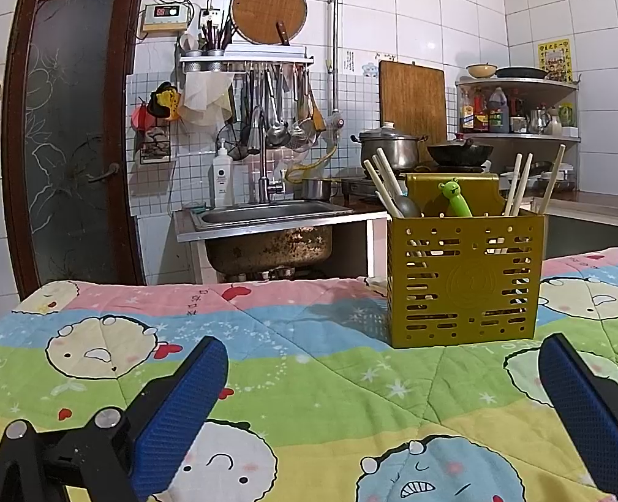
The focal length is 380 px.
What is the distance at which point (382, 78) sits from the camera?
1777mm

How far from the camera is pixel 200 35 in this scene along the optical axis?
4.611ft

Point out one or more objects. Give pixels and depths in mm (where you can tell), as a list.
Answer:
- yellow slotted utensil holder (464, 280): 336 mm
- metal spoon (407, 206)
- green frog-topped utensil (456, 199): 373 mm
- sink (271, 214)
- brown door (69, 125): 1345 mm
- cartoon-print quilt (320, 383): 307 mm

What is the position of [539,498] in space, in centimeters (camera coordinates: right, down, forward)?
(12.0, 14.4, 15.0)

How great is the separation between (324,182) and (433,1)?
134.6 cm

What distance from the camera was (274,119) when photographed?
5.106 feet

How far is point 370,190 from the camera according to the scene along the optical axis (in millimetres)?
1427

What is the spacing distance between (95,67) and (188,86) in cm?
50.4

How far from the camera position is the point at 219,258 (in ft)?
3.987

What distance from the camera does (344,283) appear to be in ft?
1.701

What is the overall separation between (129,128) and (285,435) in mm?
1543

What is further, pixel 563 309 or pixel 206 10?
pixel 206 10

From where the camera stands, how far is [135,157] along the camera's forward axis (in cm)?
146.8

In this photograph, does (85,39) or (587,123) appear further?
(587,123)

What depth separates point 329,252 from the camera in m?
1.330

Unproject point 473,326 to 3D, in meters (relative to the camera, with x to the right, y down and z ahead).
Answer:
(0.160, 0.077, 0.345)

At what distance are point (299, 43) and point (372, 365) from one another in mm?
1676

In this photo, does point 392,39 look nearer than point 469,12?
Yes
